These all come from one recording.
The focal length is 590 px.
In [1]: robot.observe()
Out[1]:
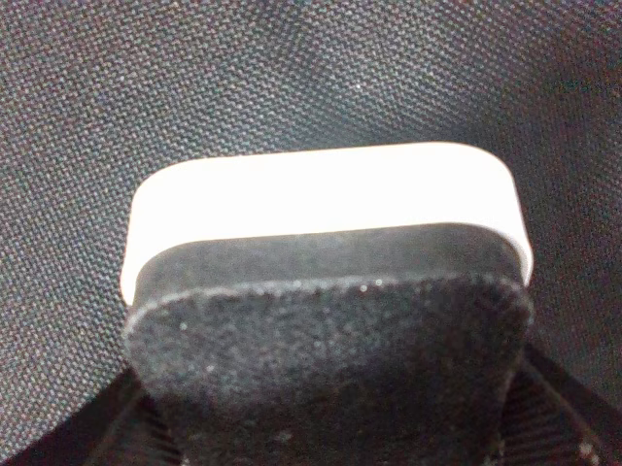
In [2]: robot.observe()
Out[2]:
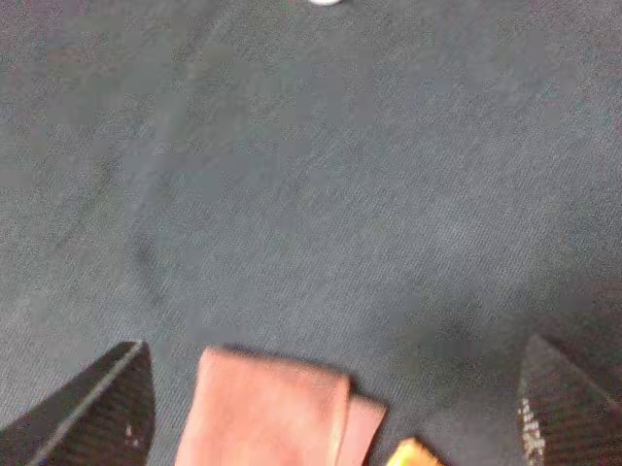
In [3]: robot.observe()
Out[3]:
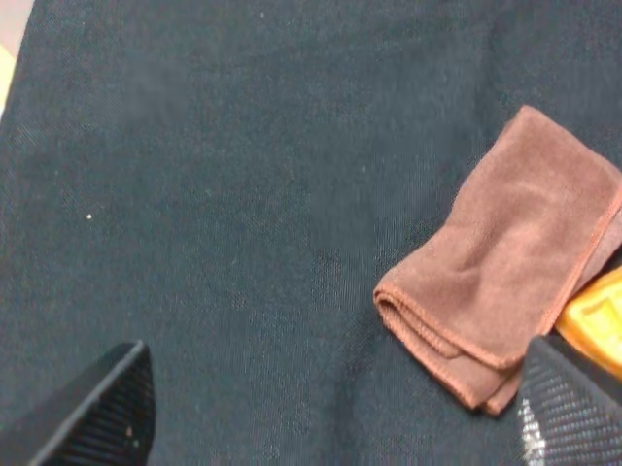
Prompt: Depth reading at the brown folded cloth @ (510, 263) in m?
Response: Around 0.327 m

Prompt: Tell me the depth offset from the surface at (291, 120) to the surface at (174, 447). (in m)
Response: Around -0.059 m

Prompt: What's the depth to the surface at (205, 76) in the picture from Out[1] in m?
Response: Around 0.144 m

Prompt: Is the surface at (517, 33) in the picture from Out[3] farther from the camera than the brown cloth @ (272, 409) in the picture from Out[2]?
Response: Yes

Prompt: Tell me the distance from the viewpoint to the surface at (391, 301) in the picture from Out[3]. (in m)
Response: Around 0.323 m

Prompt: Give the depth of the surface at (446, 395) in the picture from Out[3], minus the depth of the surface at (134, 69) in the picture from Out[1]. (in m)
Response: 0.200 m

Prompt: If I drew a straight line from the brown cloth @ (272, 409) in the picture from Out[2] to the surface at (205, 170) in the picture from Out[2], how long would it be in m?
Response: Around 0.138 m

